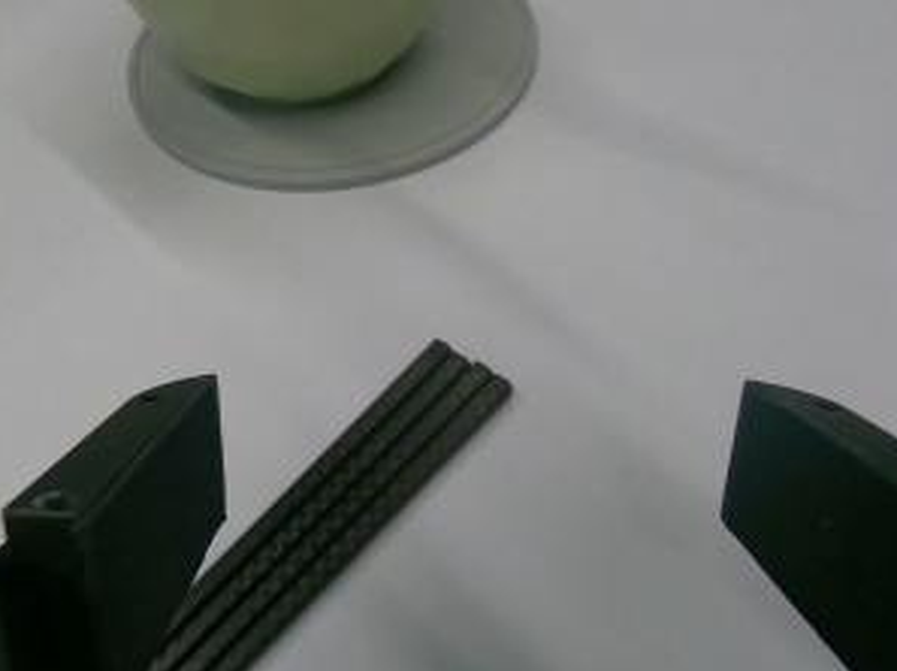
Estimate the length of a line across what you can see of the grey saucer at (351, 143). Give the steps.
Physical size ≈ 14.4 cm
Edge pixels: (139, 120), (530, 80)
Apparent size = √((530 − 139)² + (120 − 80)²) = 393 px
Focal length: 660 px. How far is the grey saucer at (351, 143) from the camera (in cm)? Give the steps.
Distance = focal length × physical size ÷ apparent size = 660 × 14.4 ÷ 393 = 24.2 cm
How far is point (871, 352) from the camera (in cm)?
17.9
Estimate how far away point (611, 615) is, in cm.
14.7
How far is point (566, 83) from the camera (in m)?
0.245
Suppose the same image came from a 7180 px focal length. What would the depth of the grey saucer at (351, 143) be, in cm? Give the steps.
Distance = focal length × physical size ÷ apparent size = 7180 × 14.4 ÷ 393 = 263.1 cm
